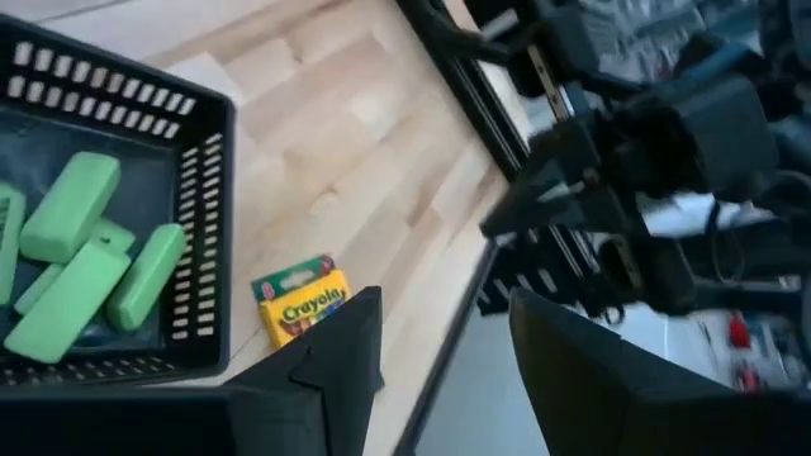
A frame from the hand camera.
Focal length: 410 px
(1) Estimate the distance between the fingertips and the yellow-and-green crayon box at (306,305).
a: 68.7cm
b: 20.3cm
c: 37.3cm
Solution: b
